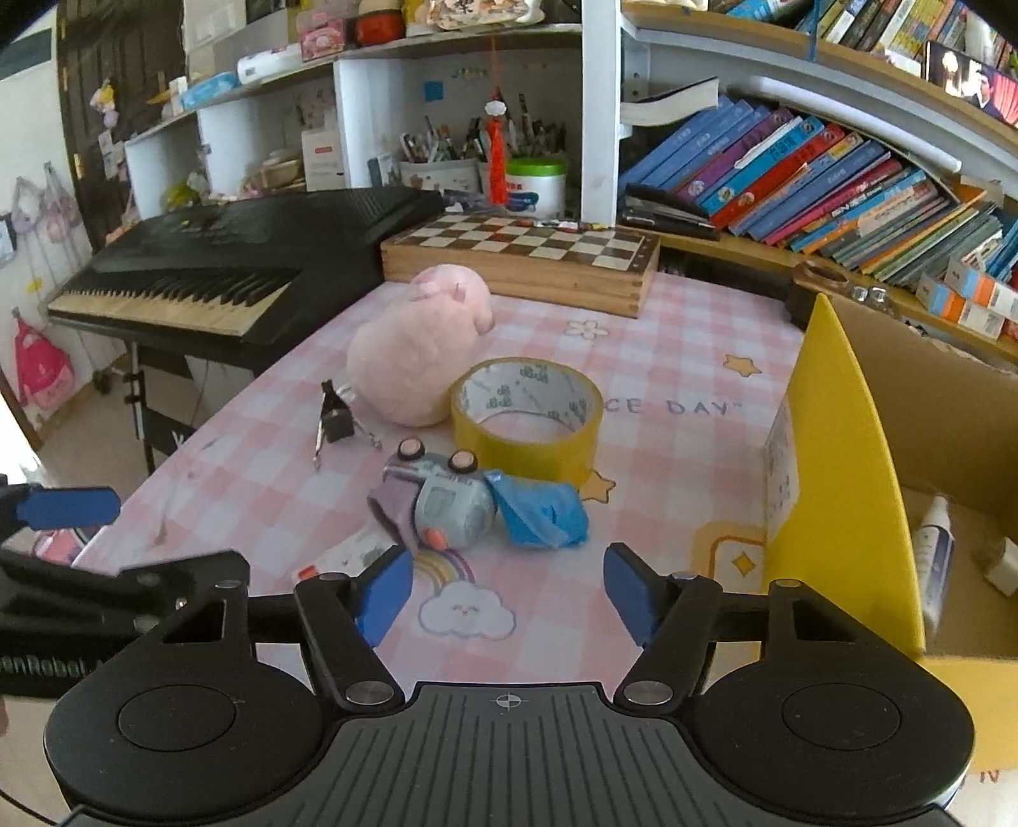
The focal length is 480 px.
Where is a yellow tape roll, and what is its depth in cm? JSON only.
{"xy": [546, 389], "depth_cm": 30.4}
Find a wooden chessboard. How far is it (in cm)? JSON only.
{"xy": [602, 271], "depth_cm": 41.0}
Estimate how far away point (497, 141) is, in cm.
50.8
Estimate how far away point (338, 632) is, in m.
0.069
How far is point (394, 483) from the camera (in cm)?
22.9
